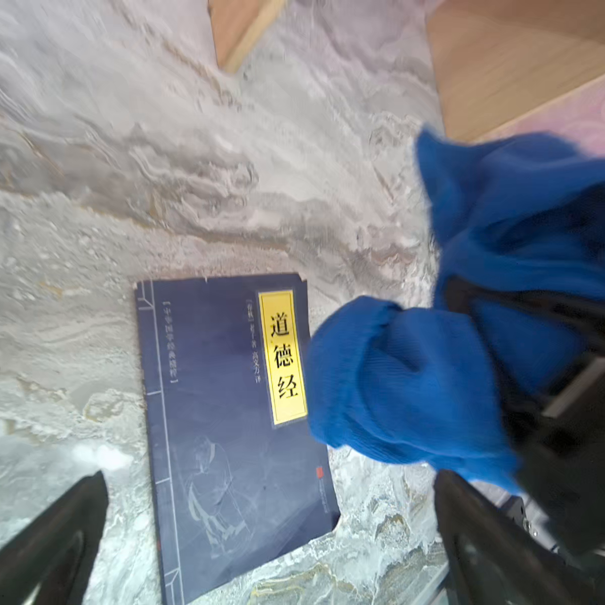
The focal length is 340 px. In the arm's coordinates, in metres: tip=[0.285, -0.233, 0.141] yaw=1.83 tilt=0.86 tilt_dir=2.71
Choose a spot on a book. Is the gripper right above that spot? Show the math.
Book: at (245, 500)
Where the gripper would land: (133, 417)
Gap right in the image ~ 0.079 m
Gap up in the image ~ -0.060 m
Image right, in the arm's axes = (cos(yaw), sin(yaw)) = (cos(1.83), sin(1.83)) = (-0.256, 0.967)
Image up, in the arm's axes = (-sin(yaw), cos(yaw)) = (-0.967, -0.256)
Move = gap right * image right + gap up * image up = 0.079 * (-0.256, 0.967) + (-0.060) * (-0.967, -0.256) = (0.038, 0.092) m
New position = tip + move = (0.285, -0.233) + (0.038, 0.092) = (0.323, -0.141) m
Distance to move = sqrt(0.038**2 + 0.092**2) = 0.100 m
Lined up (within 0.02 m)? 0.100 >= 0.02, so no
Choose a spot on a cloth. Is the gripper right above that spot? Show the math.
Cloth: at (548, 217)
Where the gripper would land: (133, 417)
Gap right in the image ~ 0.110 m
Gap up in the image ~ 0.087 m
Image right, in the arm's axes = (cos(yaw), sin(yaw)) = (cos(1.83), sin(1.83)) = (-0.256, 0.967)
Image up, in the arm's axes = (-sin(yaw), cos(yaw)) = (-0.967, -0.256)
Move = gap right * image right + gap up * image up = 0.110 * (-0.256, 0.967) + 0.087 * (-0.967, -0.256) = (-0.112, 0.084) m
New position = tip + move = (0.285, -0.233) + (-0.112, 0.084) = (0.173, -0.149) m
Distance to move = sqrt((-0.112)**2 + 0.084**2) = 0.140 m
Lined up (within 0.02 m)? 0.140 >= 0.02, so no
